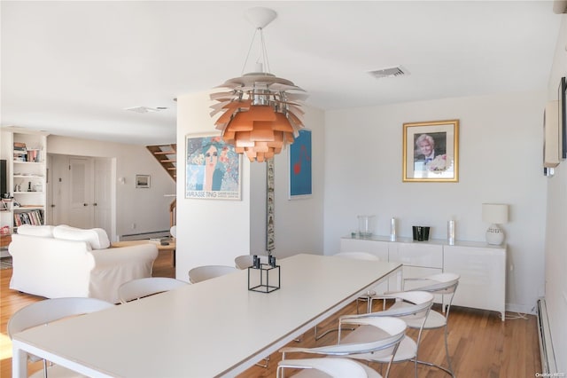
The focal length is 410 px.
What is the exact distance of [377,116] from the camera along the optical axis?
5.44 meters

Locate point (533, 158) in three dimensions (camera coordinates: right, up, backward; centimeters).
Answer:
(273, 33, -451)

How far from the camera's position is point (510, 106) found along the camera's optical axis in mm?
4625

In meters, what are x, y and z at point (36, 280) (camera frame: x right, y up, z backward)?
(-3.01, -1.12, -5.05)

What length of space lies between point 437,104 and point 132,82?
3.51m

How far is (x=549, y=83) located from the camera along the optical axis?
394 centimetres

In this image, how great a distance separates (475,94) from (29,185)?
25.9ft

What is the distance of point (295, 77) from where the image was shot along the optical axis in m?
3.92

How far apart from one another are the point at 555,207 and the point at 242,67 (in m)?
2.71

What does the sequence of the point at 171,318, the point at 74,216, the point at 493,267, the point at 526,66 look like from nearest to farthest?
the point at 171,318 → the point at 526,66 → the point at 493,267 → the point at 74,216

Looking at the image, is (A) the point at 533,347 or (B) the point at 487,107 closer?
(A) the point at 533,347

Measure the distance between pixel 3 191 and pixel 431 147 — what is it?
729 centimetres

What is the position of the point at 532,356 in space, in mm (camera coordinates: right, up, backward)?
(2057, -1382, -3422)

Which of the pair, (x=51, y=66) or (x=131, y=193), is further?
(x=131, y=193)

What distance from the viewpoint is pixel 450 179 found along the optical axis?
4957mm

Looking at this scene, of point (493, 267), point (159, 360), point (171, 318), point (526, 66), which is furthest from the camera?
point (493, 267)

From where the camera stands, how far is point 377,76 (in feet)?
12.8

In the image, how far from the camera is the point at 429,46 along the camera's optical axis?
308cm

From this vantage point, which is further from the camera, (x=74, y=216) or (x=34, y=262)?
(x=74, y=216)

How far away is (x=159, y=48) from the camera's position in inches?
123

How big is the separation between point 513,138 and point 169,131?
5.86 metres

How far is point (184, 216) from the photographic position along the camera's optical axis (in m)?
4.94

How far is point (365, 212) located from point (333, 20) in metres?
3.36
